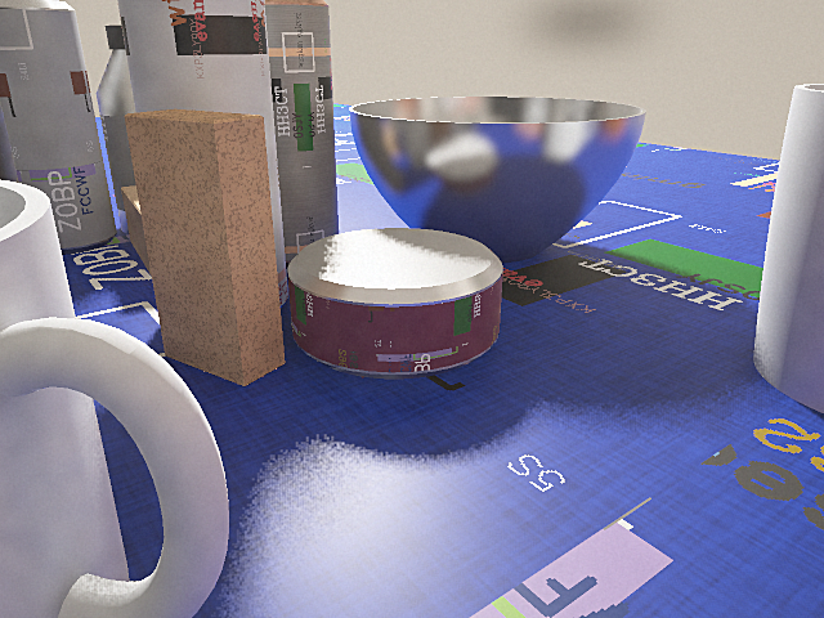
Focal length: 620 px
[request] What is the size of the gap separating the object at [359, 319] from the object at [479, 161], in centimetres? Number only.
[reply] 2.6
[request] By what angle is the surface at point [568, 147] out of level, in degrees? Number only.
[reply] 81
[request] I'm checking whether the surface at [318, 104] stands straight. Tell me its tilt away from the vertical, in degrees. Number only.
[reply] 0
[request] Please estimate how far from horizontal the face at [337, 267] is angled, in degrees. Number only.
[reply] 0
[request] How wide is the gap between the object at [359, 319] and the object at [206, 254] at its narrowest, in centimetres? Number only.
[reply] 0.7
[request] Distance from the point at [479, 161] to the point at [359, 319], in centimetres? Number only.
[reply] 10.9
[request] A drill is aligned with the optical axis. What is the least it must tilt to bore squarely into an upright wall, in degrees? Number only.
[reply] 23
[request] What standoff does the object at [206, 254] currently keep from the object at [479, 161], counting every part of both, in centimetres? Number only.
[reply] 9.9
